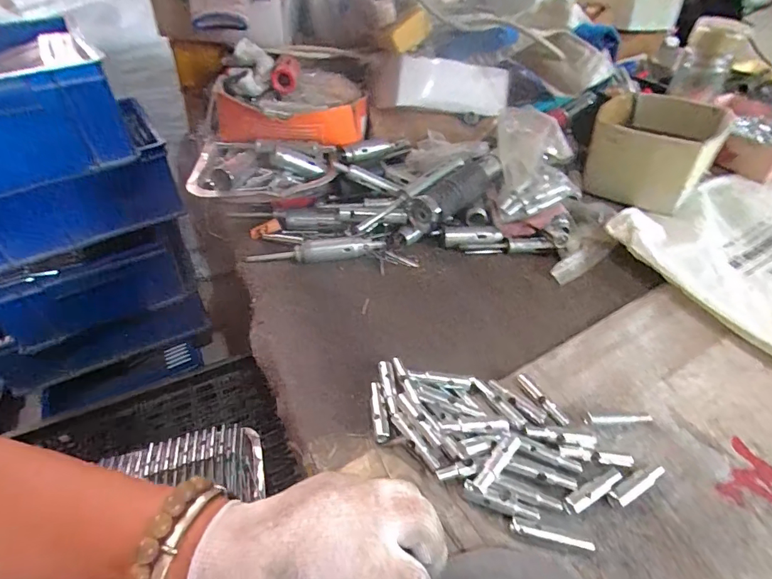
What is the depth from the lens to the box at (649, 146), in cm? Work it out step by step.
Edges: (596, 114), (723, 146)
Actual span parallel to the image plane ≈ 18.4 cm
Span in the image = √((723 - 596)² + (146 - 114)²) = 131 px
Focal length ≈ 430 px
Distance = focal length × actual span / span in the image = 430 × 18.4 / 131 = 60.4 cm
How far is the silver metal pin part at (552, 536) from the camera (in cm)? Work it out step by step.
Edges: (509, 521), (595, 550)
Actual span parallel to the image plane ≈ 5.9 cm
Span in the image = √((595 - 509)² + (550 - 521)²) = 91 px
Distance = focal length × actual span / span in the image = 430 × 5.9 / 91 = 27.9 cm
